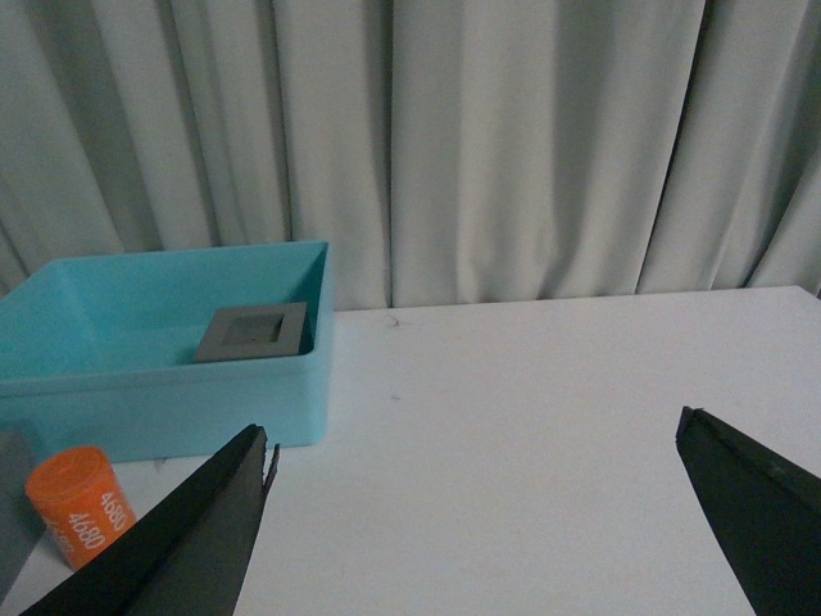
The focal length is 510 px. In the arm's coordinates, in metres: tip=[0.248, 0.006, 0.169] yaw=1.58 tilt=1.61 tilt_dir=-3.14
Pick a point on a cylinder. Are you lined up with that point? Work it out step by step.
Cylinder: pixel (81, 521)
Going straight down, the gripper lands: below the picture
Gap right in the picture ≈ -0.231 m
Gap up in the picture ≈ 0.152 m
Picture right, in the arm's axes = (cos(yaw), sin(yaw)) = (cos(1.58), sin(1.58)) = (-0.009, 1.000)
Picture up, in the arm's axes = (-sin(yaw), cos(yaw)) = (-1.000, -0.009)
Move = gap right * picture right + gap up * picture up = -0.231 * (-0.009, 1.000) + 0.152 * (-1.000, -0.009) = (-0.150, -0.232) m
Goal = tip + move = (0.248, 0.006) + (-0.150, -0.232) = (0.098, -0.226) m
Length of the move = sqrt((-0.150)^2 + (-0.232)^2) = 0.276 m
Lined up (within 0.02 m)? 0.276 >= 0.02, so no
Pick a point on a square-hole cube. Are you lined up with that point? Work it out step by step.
Square-hole cube: pixel (254, 331)
Going straight down, the gripper lands: below the picture
Gap right in the picture ≈ -0.161 m
Gap up in the picture ≈ 0.337 m
Picture right, in the arm's axes = (cos(yaw), sin(yaw)) = (cos(1.58), sin(1.58)) = (-0.009, 1.000)
Picture up, in the arm's axes = (-sin(yaw), cos(yaw)) = (-1.000, -0.009)
Move = gap right * picture right + gap up * picture up = -0.161 * (-0.009, 1.000) + 0.337 * (-1.000, -0.009) = (-0.336, -0.164) m
Goal = tip + move = (0.248, 0.006) + (-0.336, -0.164) = (-0.088, -0.158) m
Length of the move = sqrt((-0.336)^2 + (-0.164)^2) = 0.374 m
Lined up (within 0.02 m)? 0.374 >= 0.02, so no
